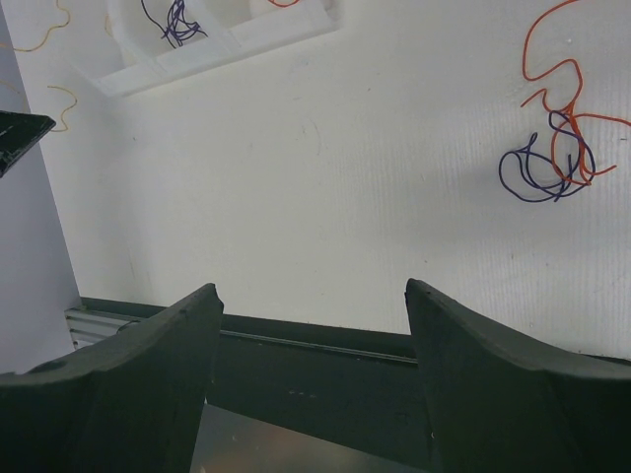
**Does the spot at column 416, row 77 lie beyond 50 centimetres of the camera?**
no

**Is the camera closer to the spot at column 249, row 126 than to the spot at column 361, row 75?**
no

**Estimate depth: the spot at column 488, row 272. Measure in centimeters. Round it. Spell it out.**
thirty-six centimetres

